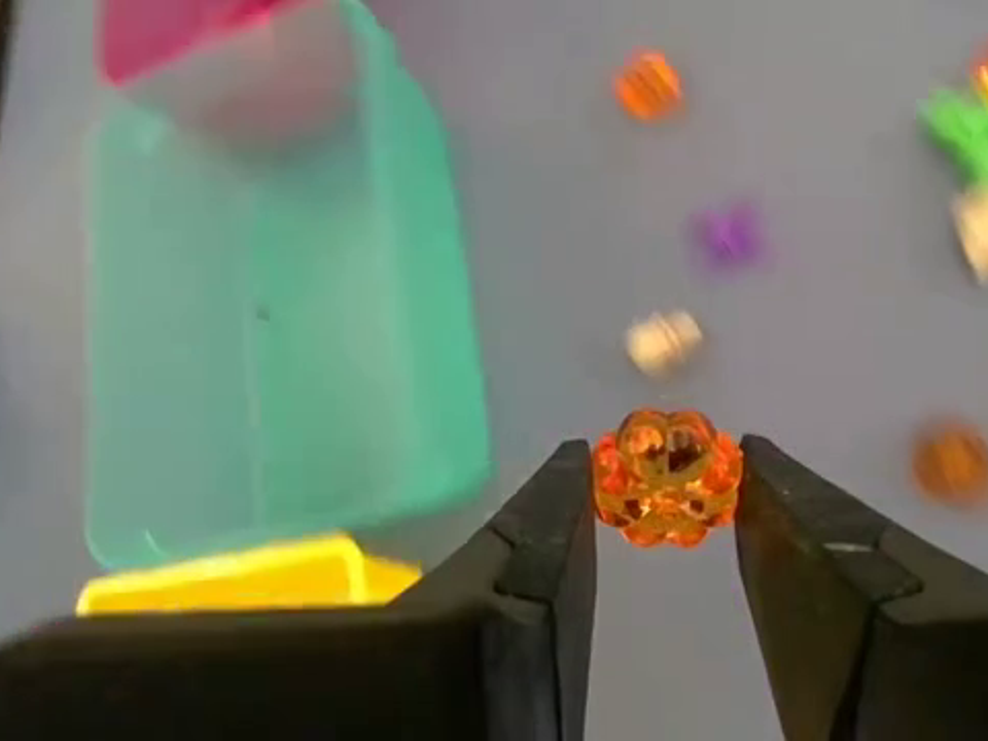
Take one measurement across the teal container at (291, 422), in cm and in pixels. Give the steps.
True size: about 13.5 cm
Edge pixels: (88, 309), (462, 247)
Size in the image = sqrt((462 - 88)^2 + (309 - 247)^2) = 379 px
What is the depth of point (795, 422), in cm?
22.3
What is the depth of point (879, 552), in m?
0.068
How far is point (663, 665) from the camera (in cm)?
22.0
